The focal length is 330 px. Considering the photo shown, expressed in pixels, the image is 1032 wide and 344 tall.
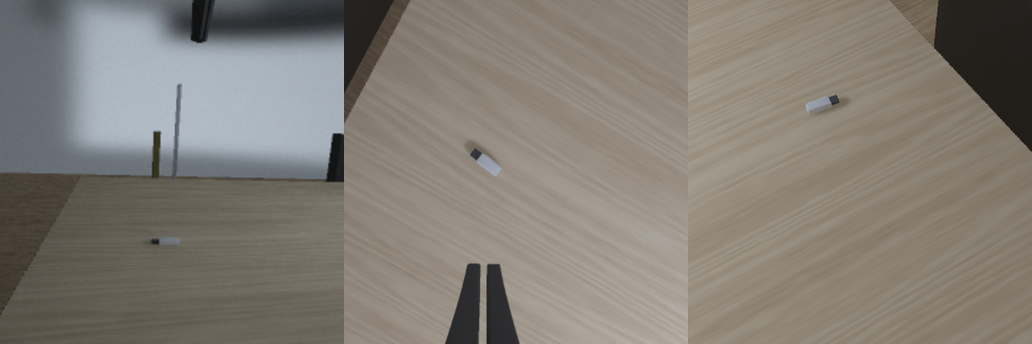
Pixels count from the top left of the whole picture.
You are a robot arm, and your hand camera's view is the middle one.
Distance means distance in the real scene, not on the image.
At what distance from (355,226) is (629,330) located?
1.360ft

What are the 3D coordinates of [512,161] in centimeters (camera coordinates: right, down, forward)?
(-0.4, -1.4, 45.8)

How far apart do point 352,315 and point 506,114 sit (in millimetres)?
359

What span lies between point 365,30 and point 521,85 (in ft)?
2.532

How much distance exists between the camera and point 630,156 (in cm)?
46.6

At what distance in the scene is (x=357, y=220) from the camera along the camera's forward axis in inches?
17.85

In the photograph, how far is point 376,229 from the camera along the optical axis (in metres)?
0.456

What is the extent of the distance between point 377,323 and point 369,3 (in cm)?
86.0

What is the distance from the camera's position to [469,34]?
43.9cm

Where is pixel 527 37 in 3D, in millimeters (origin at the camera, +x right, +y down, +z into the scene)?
(16, -178, 444)

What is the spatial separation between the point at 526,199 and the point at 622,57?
22.9 centimetres

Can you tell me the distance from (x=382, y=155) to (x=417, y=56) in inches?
5.57

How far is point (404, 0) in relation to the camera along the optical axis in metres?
1.047

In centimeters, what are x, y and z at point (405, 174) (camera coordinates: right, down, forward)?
(-15.2, 0.3, 45.1)

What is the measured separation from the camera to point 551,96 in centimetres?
45.3

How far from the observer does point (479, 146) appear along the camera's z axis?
45.3 centimetres

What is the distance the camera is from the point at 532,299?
18.80 inches

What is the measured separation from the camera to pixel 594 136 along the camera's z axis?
46.1 centimetres

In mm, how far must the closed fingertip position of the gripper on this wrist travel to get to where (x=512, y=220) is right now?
314
